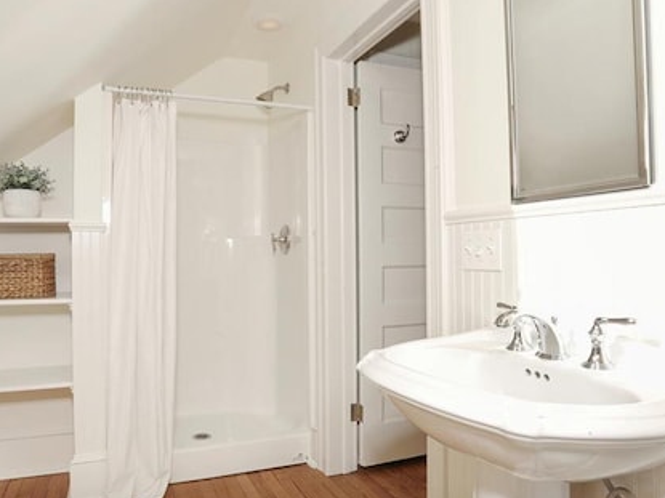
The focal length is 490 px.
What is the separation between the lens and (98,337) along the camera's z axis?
2.00m

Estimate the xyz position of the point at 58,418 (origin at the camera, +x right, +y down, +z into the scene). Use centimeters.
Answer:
(-135, 84, 232)

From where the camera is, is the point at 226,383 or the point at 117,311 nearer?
the point at 117,311

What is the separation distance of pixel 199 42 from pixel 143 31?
0.59 metres

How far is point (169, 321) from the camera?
6.90 ft

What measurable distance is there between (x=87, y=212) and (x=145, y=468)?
1.12 metres

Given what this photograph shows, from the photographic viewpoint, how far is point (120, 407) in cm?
199

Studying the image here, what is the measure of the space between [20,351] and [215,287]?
3.44 feet

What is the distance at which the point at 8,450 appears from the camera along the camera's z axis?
223 centimetres

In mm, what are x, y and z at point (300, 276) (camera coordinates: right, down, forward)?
(-180, 149, 2637)

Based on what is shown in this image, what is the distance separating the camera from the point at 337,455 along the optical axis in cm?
232

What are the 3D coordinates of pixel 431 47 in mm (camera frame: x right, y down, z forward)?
(309, -637, 1579)

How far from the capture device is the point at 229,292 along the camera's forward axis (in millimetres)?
2911

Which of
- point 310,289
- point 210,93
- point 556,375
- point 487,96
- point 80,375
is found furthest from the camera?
point 210,93

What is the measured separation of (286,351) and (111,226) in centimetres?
125

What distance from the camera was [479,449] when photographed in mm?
794

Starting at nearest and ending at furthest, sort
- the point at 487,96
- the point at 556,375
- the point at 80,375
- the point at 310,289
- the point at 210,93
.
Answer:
the point at 556,375
the point at 487,96
the point at 80,375
the point at 310,289
the point at 210,93

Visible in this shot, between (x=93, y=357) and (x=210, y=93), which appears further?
(x=210, y=93)

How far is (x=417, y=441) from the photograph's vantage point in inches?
99.2

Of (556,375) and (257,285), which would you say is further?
(257,285)

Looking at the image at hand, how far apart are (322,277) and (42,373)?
1.40 metres

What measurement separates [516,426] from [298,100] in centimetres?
225

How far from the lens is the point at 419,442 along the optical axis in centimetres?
253
